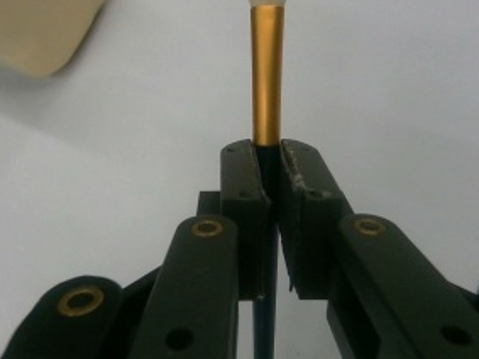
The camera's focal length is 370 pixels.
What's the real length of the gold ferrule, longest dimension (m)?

0.031

